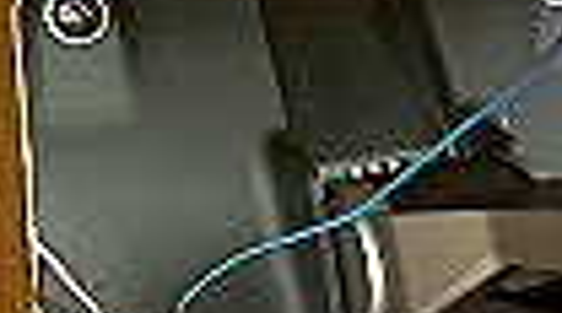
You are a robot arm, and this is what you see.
pixel (445, 132) vs pixel (305, 191) closest: pixel (305, 191)
relative depth pixel (278, 105) wrt pixel (380, 202) (inches): 3.5
pixel (553, 288) or pixel (72, 116) nearer camera: pixel (553, 288)
estimated depth of pixel (272, 126) (inches): 17.7
pixel (72, 116) distance from pixel (553, 288) (inches): 14.7
